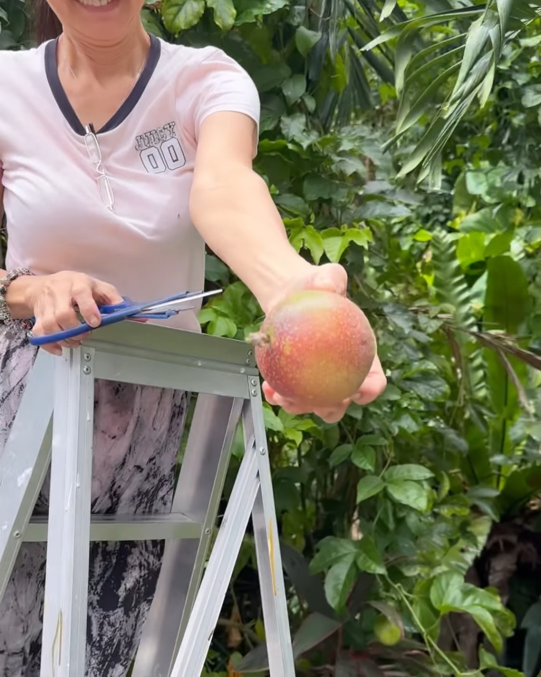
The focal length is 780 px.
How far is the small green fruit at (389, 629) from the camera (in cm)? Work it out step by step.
Opposite edges: (374, 625), (400, 640)
True span ≈ 5.3 cm
Span in the image = √((400 − 374)² + (640 − 625)²) = 30 px
Distance from the camera = focal length × true span ÷ span in the image = 780 × 5.3 ÷ 30 = 137.8 cm
